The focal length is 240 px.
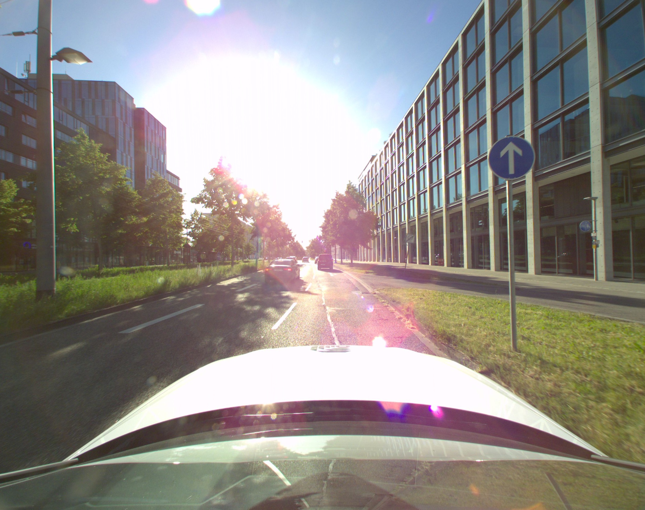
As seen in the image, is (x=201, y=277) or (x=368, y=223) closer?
(x=201, y=277)

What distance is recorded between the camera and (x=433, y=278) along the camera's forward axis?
15.7m

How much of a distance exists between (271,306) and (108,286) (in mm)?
5612

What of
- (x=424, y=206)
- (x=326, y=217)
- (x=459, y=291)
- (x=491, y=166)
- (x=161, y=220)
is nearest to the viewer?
(x=491, y=166)

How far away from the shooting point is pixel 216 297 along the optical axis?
9166 mm

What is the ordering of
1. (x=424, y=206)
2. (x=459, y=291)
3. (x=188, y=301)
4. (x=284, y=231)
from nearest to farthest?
1. (x=188, y=301)
2. (x=459, y=291)
3. (x=424, y=206)
4. (x=284, y=231)

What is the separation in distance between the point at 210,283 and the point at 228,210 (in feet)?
27.0

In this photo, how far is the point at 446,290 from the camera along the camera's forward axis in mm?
10453

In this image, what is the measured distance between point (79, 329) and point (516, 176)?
864 cm

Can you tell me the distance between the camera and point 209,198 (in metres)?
17.6

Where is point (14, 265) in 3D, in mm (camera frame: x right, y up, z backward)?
(-46079, -1696, -35609)

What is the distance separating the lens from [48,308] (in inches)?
216

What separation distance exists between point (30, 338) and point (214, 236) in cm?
4739

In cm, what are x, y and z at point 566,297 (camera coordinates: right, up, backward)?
(853, -154, -859)

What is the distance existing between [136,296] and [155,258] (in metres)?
72.8

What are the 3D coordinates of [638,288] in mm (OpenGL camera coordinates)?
(13398, -1487, -10387)

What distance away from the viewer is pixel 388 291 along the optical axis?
973 cm

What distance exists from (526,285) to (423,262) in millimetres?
27205

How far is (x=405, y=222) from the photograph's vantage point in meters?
40.7

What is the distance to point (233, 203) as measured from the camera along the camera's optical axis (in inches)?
778

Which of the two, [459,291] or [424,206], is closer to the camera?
[459,291]

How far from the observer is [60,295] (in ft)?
20.1
